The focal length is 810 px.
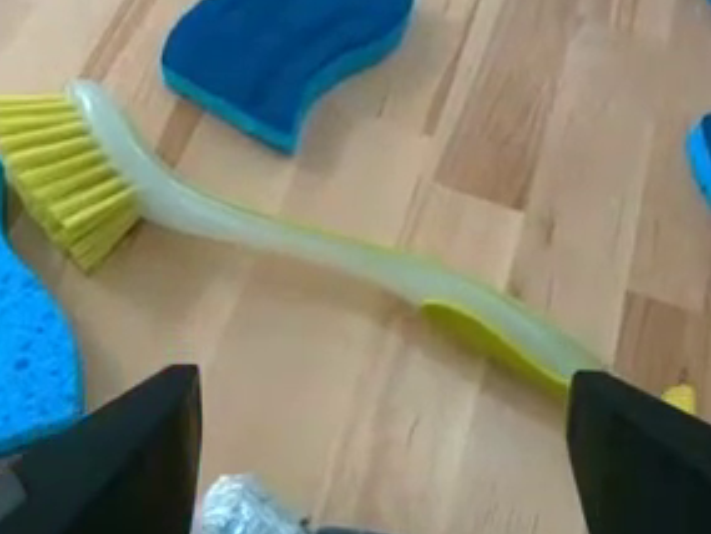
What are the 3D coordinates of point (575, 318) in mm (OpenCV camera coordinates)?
(82, 19, 305)

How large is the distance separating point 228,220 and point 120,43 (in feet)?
0.369

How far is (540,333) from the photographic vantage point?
27.9cm

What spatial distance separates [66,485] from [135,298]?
22.4 centimetres

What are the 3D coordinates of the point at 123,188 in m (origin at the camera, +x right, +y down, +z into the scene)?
(-0.082, -0.028, 0.282)

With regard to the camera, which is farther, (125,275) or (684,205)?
(684,205)

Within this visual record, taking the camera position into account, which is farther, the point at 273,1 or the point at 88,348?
the point at 273,1

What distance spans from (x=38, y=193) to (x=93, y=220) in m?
0.020

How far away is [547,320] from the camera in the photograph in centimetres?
30.3

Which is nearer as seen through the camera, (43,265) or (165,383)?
(165,383)

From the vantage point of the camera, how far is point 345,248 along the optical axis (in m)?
0.288

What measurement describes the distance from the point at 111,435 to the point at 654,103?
33.5 cm

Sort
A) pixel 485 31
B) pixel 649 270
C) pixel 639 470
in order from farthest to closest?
1. pixel 485 31
2. pixel 649 270
3. pixel 639 470

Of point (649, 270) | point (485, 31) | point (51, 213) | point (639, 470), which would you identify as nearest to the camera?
point (639, 470)

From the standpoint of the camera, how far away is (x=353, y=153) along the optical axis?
1.082ft

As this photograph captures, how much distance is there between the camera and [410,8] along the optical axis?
35.3 centimetres

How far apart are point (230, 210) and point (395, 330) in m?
0.073

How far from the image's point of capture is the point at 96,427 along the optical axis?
8.2cm

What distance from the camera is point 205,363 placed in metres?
0.279

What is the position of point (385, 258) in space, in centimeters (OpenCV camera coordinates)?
(1.0, -0.3, 28.8)

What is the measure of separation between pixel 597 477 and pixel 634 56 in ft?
1.045

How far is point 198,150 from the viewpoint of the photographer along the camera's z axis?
1.053 feet

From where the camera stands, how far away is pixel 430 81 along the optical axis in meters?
0.354
